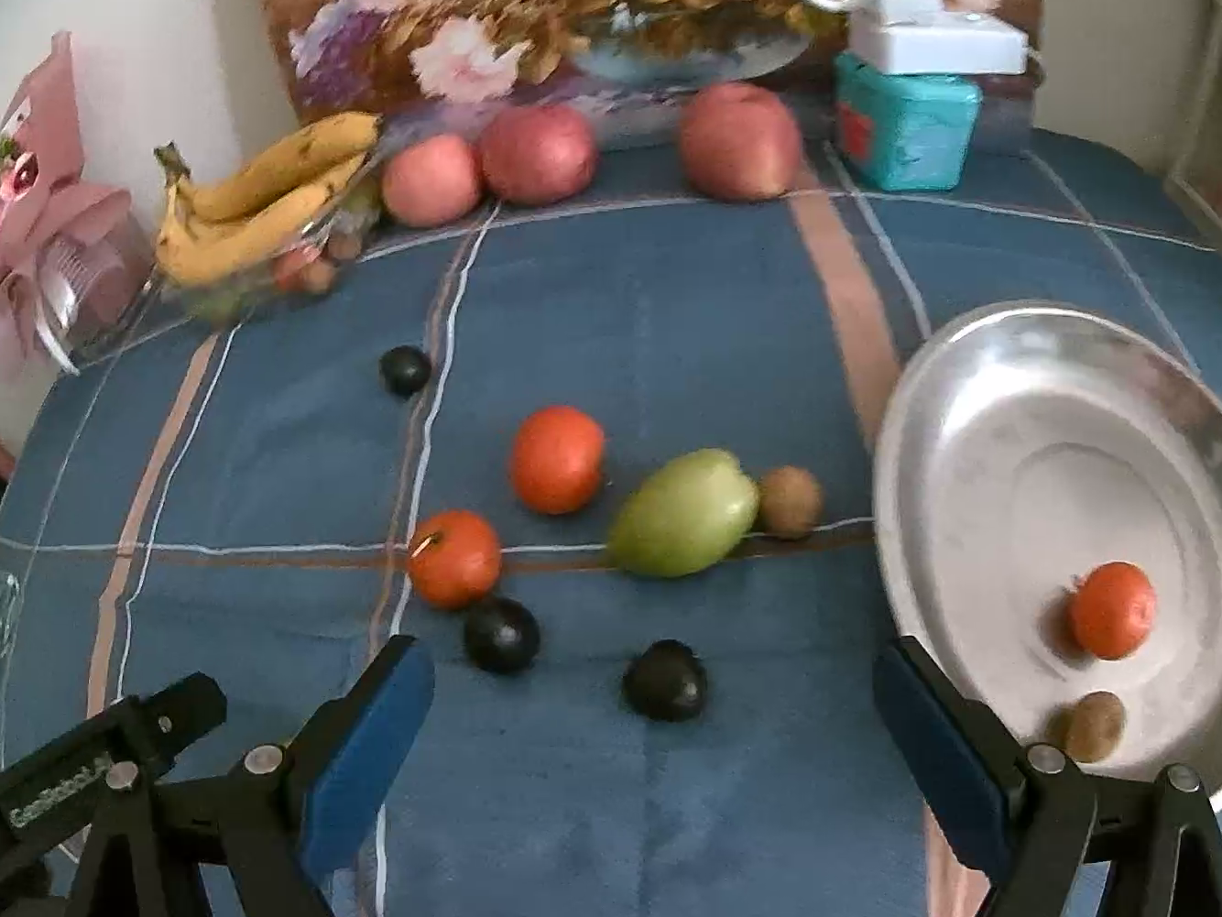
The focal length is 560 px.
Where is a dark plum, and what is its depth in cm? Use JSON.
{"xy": [667, 680], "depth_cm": 16.9}
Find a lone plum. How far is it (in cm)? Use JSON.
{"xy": [402, 371], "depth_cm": 25.4}
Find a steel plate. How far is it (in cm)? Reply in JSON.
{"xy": [970, 425], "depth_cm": 21.5}
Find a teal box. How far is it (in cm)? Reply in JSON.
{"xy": [901, 121], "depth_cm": 26.1}
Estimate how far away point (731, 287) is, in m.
0.27
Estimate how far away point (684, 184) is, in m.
0.33
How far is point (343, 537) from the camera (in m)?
0.23
